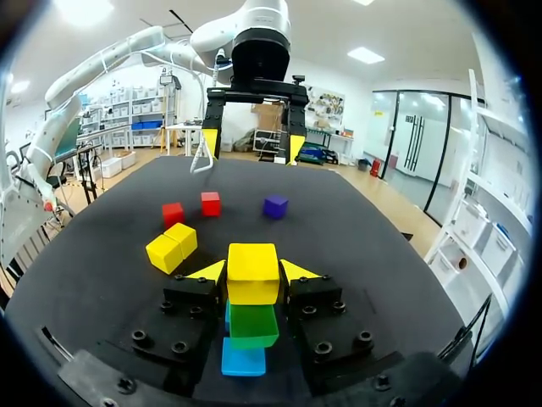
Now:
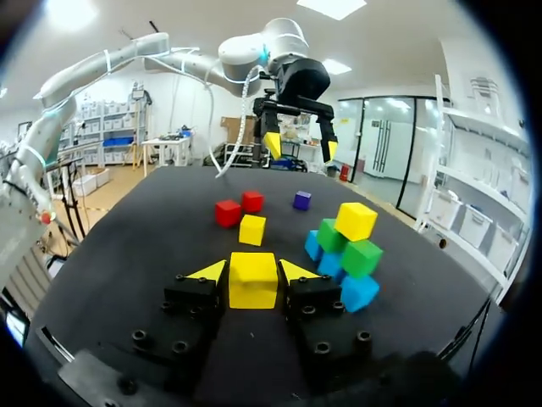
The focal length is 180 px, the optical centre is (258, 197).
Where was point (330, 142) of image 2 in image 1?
[295, 136]
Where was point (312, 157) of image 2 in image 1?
[344, 148]
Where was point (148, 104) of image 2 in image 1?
[177, 89]
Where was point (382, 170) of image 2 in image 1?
[413, 169]
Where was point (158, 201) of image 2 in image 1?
[132, 196]
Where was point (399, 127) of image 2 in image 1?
[433, 125]
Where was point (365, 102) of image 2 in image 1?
[399, 95]
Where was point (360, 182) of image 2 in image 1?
[391, 179]
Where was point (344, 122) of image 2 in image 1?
[378, 115]
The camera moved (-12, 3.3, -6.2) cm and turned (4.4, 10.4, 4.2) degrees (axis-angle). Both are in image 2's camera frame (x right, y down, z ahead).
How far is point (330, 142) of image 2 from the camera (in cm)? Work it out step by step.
In image 1: (295, 136)
Lens distortion: too large to triangulate
Depth ≈ 27.6 cm
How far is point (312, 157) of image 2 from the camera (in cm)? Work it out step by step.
In image 1: (344, 148)
Lens distortion: too large to triangulate
Depth ≈ 470.8 cm
